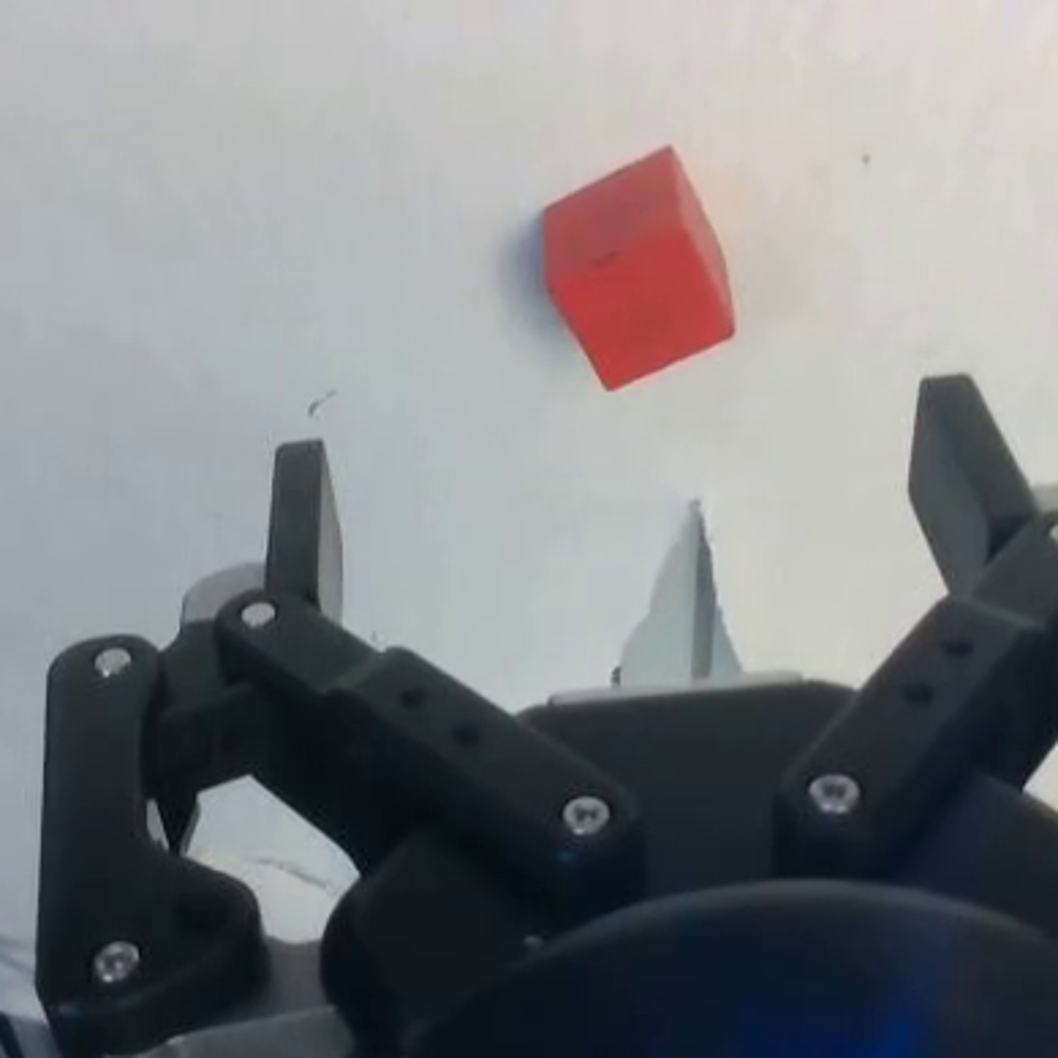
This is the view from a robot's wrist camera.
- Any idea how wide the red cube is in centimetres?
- 5.8 cm.
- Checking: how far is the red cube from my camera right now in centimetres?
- 53.5 cm.
